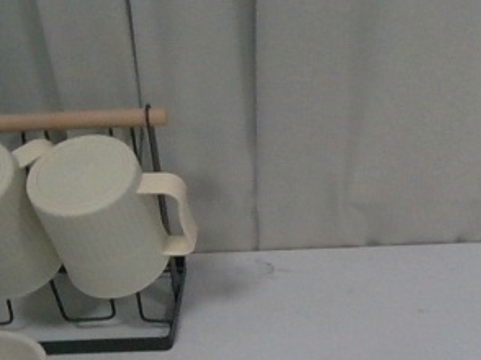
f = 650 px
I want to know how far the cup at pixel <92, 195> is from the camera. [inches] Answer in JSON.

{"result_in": 16.5}

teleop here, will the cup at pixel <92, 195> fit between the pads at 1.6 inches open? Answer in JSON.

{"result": false}

